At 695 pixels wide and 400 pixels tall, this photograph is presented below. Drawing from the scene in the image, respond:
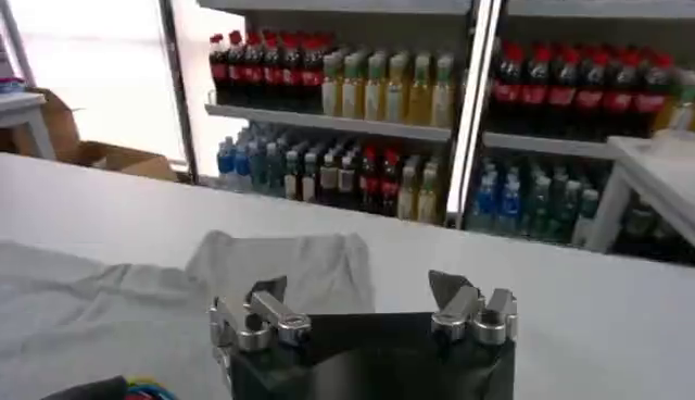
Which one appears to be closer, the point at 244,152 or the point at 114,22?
the point at 244,152

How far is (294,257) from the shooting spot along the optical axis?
0.376m

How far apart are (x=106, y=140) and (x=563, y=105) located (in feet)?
8.741

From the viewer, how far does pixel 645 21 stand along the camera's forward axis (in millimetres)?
1095

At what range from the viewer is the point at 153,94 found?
2.140m

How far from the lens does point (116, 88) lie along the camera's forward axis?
2204mm

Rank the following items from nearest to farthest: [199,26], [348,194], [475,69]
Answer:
[475,69], [348,194], [199,26]

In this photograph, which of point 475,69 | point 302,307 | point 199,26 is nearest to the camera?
point 302,307

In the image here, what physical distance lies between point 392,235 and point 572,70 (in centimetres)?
88.4

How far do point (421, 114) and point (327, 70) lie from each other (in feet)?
1.102

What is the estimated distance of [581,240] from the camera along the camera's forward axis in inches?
43.60

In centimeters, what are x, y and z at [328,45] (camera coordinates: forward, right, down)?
(121.4, -7.9, -54.7)

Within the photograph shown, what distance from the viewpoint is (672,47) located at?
1116 millimetres

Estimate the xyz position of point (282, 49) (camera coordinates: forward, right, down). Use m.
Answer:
(1.186, -0.228, -0.520)

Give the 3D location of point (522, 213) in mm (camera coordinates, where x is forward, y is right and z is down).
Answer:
(1142, 546, 21)

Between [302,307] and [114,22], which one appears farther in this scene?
[114,22]

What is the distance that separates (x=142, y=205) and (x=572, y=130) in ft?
3.574

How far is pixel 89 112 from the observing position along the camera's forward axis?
2351mm

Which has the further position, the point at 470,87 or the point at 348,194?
the point at 348,194

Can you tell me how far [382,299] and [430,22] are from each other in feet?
4.136

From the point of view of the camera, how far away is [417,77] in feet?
3.588

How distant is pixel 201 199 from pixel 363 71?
82.9 centimetres

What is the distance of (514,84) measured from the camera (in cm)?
102.0
